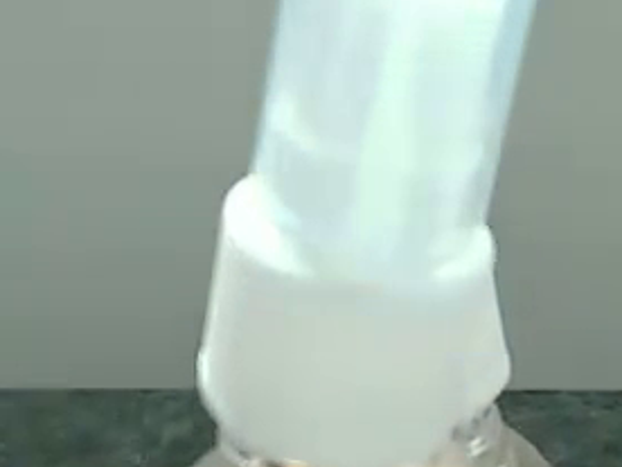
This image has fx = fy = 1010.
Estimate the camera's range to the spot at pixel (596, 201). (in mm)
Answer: 301 mm
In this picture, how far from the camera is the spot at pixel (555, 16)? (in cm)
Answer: 28.2 cm
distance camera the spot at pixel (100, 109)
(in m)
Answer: 0.313 m
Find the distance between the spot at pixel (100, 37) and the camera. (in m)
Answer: 0.305 m
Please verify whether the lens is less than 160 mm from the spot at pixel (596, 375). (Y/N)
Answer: N
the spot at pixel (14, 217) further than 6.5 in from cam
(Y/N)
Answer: Y
